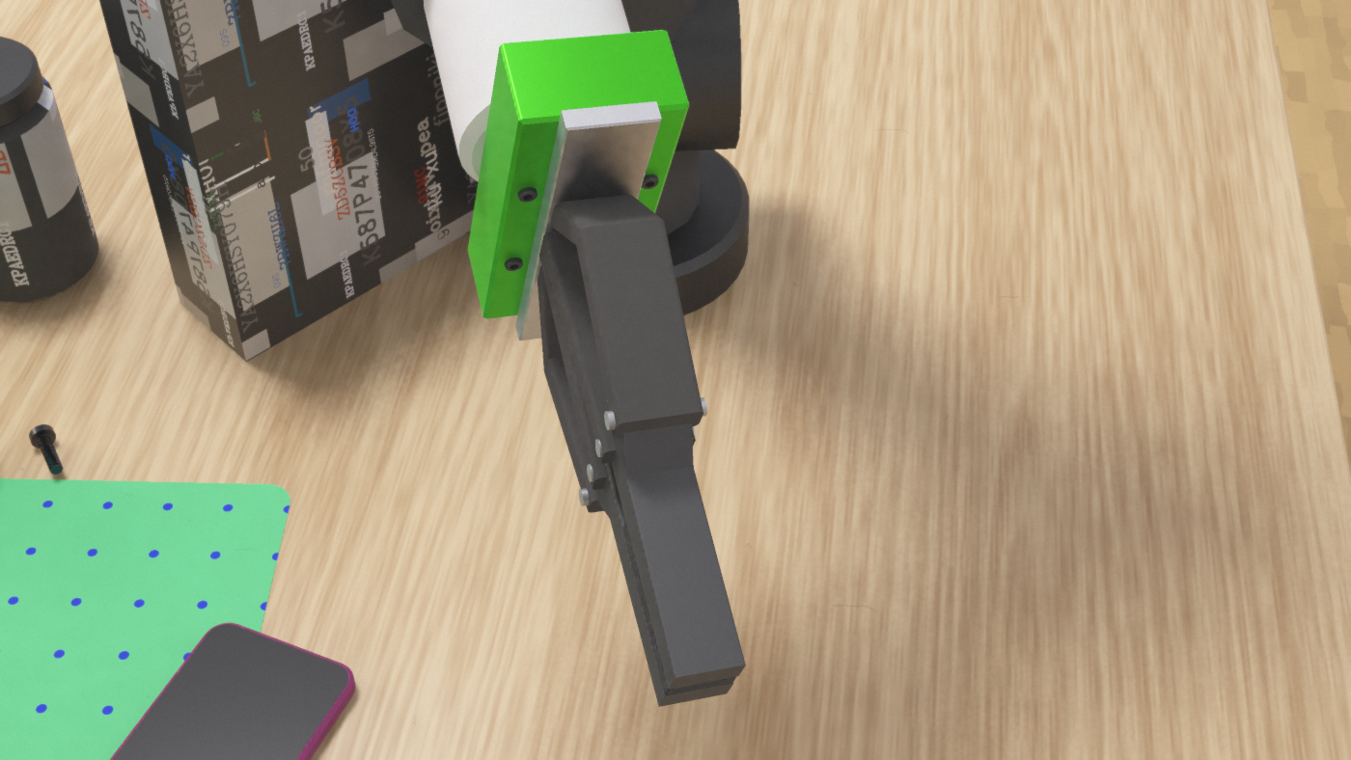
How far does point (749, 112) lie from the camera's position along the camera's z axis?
1006 millimetres

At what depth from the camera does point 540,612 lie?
76.0 cm

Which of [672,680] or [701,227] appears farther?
[701,227]

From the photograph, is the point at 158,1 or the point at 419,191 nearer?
the point at 158,1

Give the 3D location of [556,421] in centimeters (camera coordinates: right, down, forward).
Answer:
(-5.6, 2.0, 83.9)

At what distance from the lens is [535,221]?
0.470m

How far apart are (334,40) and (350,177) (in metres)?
0.076

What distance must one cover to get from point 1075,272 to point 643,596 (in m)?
0.540

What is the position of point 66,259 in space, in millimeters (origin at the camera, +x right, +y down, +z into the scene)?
(-301, -59, 884)

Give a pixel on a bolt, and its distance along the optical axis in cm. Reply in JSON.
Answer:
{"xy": [45, 444], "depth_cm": 81.6}

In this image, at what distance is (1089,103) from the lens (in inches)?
39.85

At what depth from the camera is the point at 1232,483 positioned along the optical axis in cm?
81.2

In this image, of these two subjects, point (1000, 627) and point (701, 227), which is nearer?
point (1000, 627)

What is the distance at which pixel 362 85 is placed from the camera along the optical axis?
2.699 ft

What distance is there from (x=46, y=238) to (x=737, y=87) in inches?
13.61

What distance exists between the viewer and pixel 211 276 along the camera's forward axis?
839mm

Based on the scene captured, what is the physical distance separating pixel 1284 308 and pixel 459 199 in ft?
1.375

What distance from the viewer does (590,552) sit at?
0.784 meters
